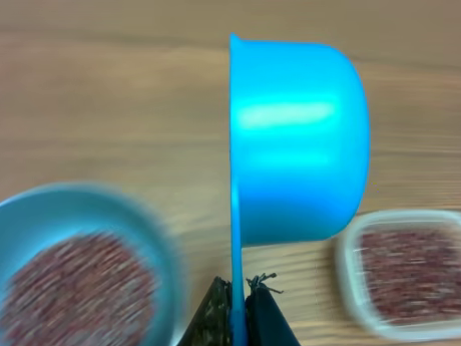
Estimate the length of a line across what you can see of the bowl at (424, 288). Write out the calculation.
True size: about 12.1 cm
Opposite edges: (416, 210), (430, 339)
Size in pixels = sqrt((430 - 416)^2 + (339 - 210)^2) = 130 px
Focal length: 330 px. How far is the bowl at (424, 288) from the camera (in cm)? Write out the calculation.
Distance = focal length * true size / size in pixels = 330 * 12.1 / 130 = 30.7 cm
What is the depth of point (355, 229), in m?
0.310
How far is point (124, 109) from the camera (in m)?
0.396
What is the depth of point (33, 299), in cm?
26.0
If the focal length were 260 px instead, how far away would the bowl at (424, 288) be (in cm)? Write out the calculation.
Distance = focal length * true size / size in pixels = 260 * 12.1 / 130 = 24.2 cm
